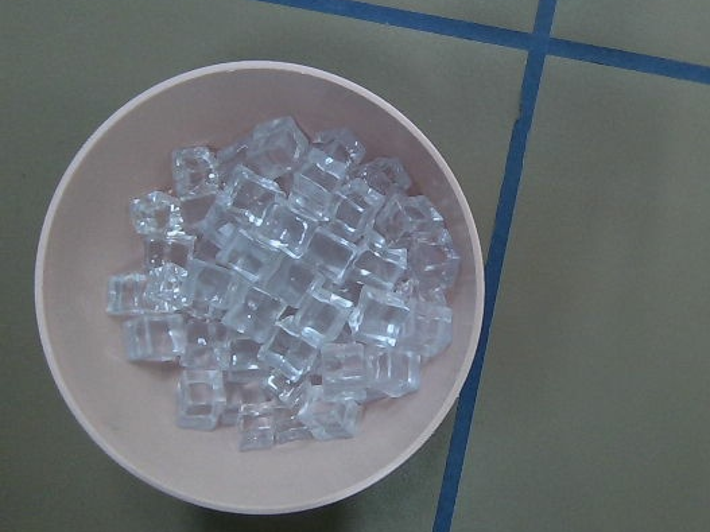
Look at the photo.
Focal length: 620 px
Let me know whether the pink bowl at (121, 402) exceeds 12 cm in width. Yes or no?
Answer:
yes
